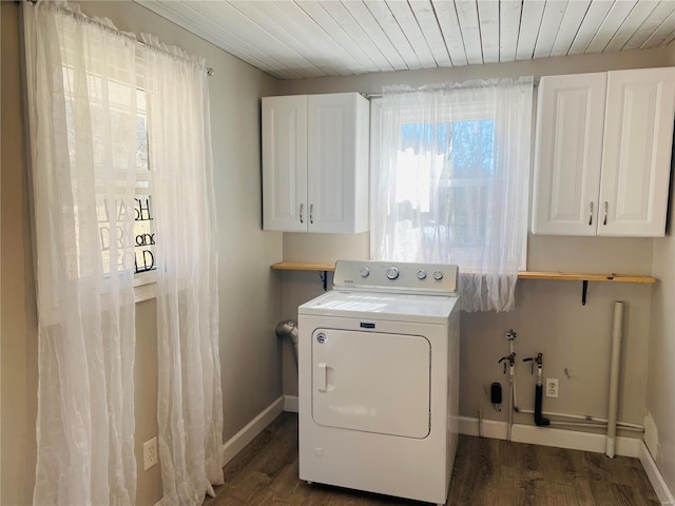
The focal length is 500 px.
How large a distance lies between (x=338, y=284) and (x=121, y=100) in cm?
154

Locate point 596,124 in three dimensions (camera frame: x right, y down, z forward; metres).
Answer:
(1.28, -0.63, 2.50)

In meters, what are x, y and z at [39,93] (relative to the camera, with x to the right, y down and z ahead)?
(-0.94, -0.51, 1.59)

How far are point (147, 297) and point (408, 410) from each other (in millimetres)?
1280

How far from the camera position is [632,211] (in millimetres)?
2488

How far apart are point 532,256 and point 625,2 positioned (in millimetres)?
1385

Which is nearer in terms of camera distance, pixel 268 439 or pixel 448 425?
pixel 448 425

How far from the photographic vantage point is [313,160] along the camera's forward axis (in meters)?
2.96

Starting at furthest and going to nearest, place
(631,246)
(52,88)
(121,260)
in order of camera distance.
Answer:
(631,246), (121,260), (52,88)

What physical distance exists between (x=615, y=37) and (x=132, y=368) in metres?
2.66

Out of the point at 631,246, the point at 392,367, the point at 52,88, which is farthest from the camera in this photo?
the point at 631,246

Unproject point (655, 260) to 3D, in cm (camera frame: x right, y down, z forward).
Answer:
(172, 4, 273)

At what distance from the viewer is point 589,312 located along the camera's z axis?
2.90 m

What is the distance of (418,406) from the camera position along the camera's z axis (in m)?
2.33

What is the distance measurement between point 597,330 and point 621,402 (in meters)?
0.43

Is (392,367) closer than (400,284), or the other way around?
(392,367)

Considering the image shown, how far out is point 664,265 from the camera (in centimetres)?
258

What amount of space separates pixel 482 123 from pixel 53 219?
2202mm

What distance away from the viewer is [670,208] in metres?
2.50

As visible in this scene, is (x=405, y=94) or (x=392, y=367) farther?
(x=405, y=94)

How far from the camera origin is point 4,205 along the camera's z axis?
5.13 feet

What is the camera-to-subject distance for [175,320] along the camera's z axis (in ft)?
7.20

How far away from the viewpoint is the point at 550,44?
2.56 metres
